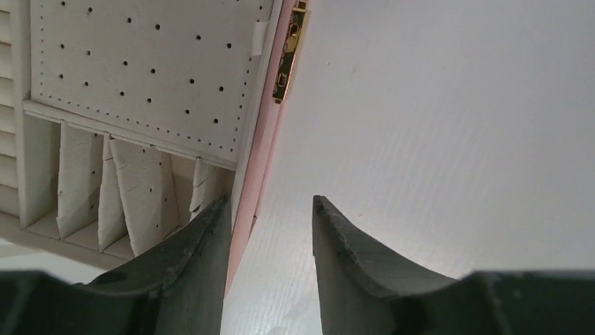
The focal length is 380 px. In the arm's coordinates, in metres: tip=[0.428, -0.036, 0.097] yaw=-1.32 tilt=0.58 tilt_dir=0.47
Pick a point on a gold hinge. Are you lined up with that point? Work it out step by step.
Gold hinge: pixel (295, 34)
Going straight down, the gripper lands at: (292, 145)
Gap right in the picture ≈ 0.008 m
Gap up in the picture ≈ 0.064 m
Picture right, in the arm's axes = (cos(yaw), sin(yaw)) = (cos(-1.32), sin(-1.32)) = (0.248, -0.969)
Picture up, in the arm's axes = (-sin(yaw), cos(yaw)) = (0.969, 0.248)
Move = gap right × picture right + gap up × picture up = 0.008 × (0.248, -0.969) + 0.064 × (0.969, 0.248) = (0.064, 0.008) m
Goal = tip + move = (0.428, -0.036) + (0.064, 0.008) = (0.492, -0.028) m
Distance to move = √(0.064² + 0.008²) = 0.064 m
Lined up (within 0.02 m)? 0.064 ≥ 0.02, so no
